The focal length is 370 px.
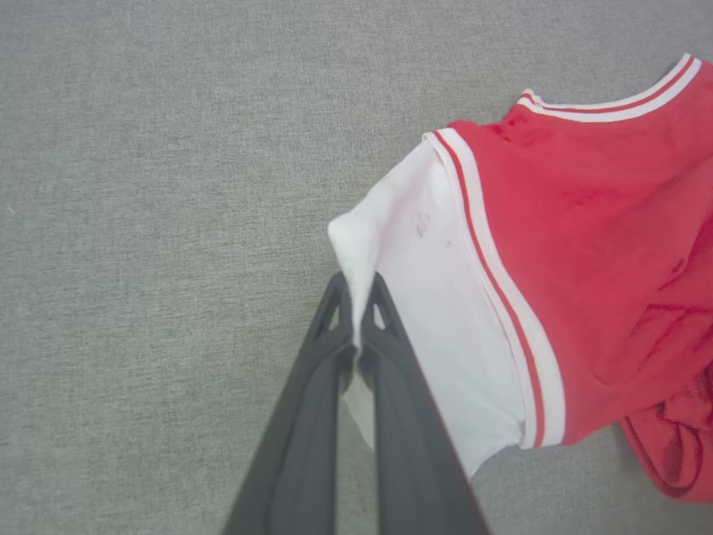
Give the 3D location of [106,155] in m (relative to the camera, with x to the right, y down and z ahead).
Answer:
(-0.133, -0.060, 0.192)

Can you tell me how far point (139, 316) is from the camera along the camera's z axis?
17.3cm

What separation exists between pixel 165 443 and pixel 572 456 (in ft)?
0.642

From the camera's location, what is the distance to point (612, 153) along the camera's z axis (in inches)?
7.95

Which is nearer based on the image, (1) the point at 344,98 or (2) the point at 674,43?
(1) the point at 344,98

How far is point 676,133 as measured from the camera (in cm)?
20.9

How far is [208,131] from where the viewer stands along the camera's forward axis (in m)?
0.198

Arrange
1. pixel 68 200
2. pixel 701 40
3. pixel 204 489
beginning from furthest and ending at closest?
pixel 701 40, pixel 68 200, pixel 204 489

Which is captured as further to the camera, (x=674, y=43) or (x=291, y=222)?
(x=674, y=43)

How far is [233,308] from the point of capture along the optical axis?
6.93 inches

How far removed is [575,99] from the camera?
0.217 m

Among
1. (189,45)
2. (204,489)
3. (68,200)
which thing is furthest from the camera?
(189,45)

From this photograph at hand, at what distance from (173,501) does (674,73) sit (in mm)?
384

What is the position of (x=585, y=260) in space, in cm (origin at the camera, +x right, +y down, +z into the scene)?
(11.1, -0.3, 17.0)

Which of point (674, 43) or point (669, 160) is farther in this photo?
point (674, 43)

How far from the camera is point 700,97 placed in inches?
8.47

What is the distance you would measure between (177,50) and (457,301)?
0.218 metres

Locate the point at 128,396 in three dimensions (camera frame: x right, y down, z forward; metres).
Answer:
(-0.104, 0.059, 0.167)

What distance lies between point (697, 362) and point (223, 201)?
0.245 m

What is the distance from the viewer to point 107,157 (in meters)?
0.192

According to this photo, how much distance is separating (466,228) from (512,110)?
9.3 centimetres

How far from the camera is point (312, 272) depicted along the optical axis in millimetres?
182

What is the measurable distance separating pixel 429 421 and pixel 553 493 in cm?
16.6
